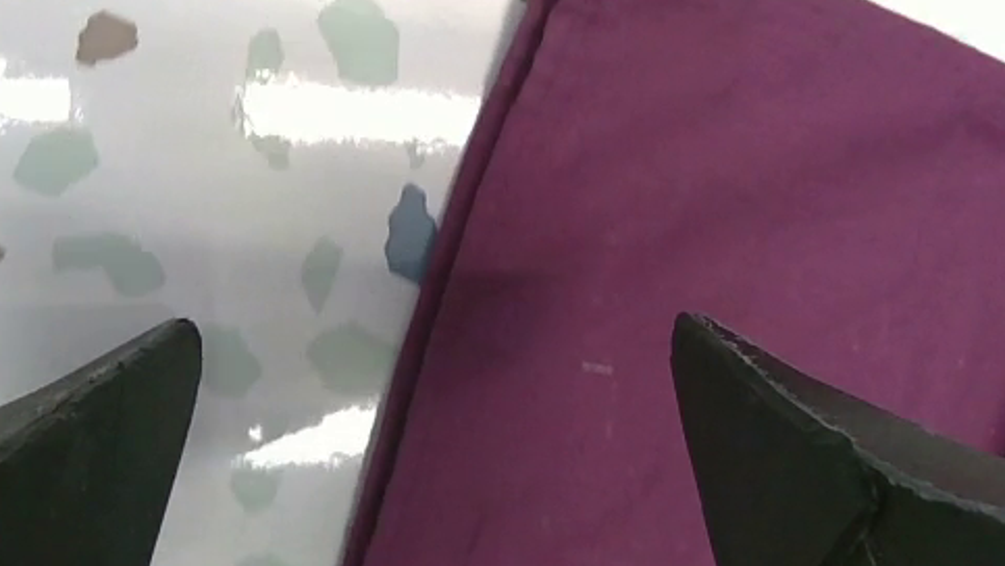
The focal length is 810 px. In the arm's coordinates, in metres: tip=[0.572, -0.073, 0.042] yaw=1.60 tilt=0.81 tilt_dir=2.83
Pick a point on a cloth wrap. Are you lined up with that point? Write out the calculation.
Cloth wrap: pixel (802, 227)
Going straight down, the gripper lands at: (406, 300)
Offset right in the image ≈ 0.101 m
Offset up in the image ≈ 0.011 m
Image right, in the arm's axes = (cos(yaw), sin(yaw)) = (cos(1.60), sin(1.60)) = (-0.029, 1.000)
Image up, in the arm's axes = (-sin(yaw), cos(yaw)) = (-1.000, -0.029)
Move = offset right × image right + offset up × image up = 0.101 × (-0.029, 1.000) + 0.011 × (-1.000, -0.029) = (-0.014, 0.101) m
New position = tip + move = (0.572, -0.073) + (-0.014, 0.101) = (0.558, 0.028) m
Length of the move = √((-0.014)² + 0.101²) = 0.102 m
Lined up (within 0.02 m)? 0.102 ≥ 0.02, so no
